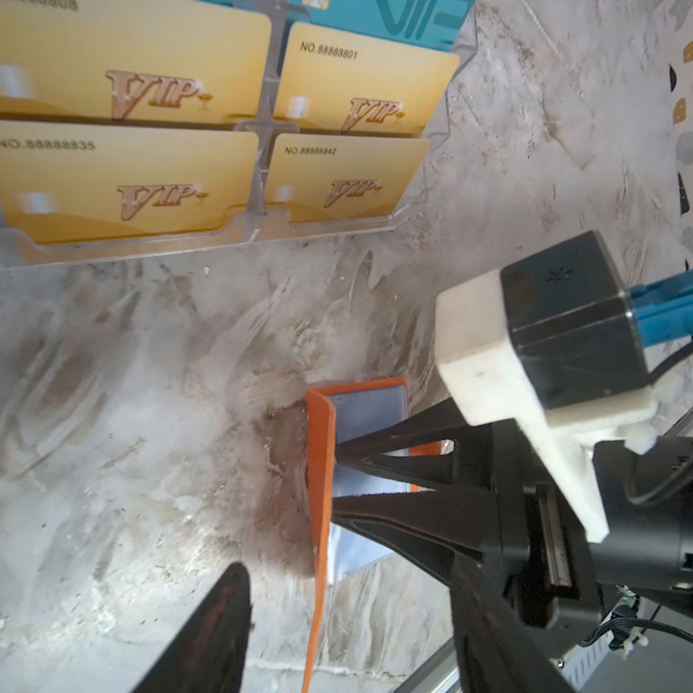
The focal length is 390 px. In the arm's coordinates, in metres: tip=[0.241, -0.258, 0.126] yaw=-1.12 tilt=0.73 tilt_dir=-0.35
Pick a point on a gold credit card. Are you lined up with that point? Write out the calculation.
Gold credit card: pixel (166, 61)
Spot straight below the gripper: (217, 479)
Error right in the image ≈ -0.032 m
Error up in the image ≈ 0.142 m
Image right, in the arm's axes = (cos(yaw), sin(yaw)) = (cos(-1.12), sin(-1.12)) = (0.436, -0.900)
Image up, in the arm's axes = (-sin(yaw), cos(yaw)) = (0.900, 0.436)
Move = error right · image right + error up · image up = -0.032 · (0.436, -0.900) + 0.142 · (0.900, 0.436) = (0.114, 0.091) m
New position = tip + move = (0.241, -0.258) + (0.114, 0.091) = (0.355, -0.167) m
Distance to move = √(0.114² + 0.091²) = 0.146 m
Lined up (within 0.02 m)? 0.146 ≥ 0.02, so no
